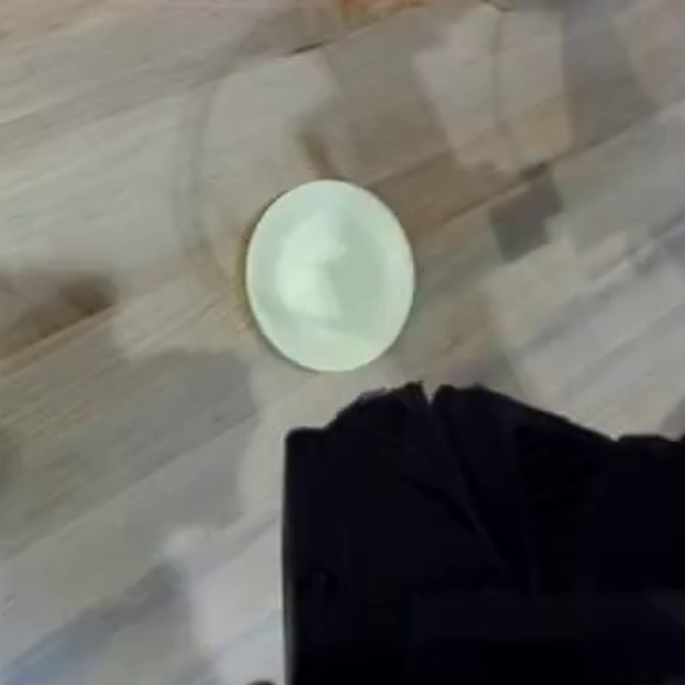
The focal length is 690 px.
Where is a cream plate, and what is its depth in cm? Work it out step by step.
Location: (328, 255)
Endpoints: (330, 181), (330, 370)
Span in the image = 370 - 181 = 189 px
Real span ≈ 11.4 cm
Distance = focal length · real span / span in the image = 690 · 11.4 / 189 = 41.6 cm
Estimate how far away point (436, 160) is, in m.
0.46
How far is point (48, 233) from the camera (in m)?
0.36
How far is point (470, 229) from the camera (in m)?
0.47
